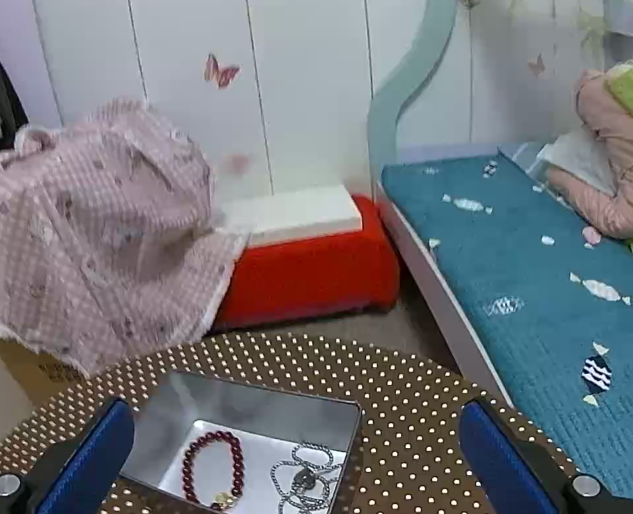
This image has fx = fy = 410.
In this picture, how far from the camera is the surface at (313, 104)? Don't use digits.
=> One hundred thirty-six centimetres.
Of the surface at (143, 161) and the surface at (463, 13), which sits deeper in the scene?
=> The surface at (463, 13).
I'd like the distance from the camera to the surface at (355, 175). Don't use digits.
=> One hundred fifty-two centimetres.
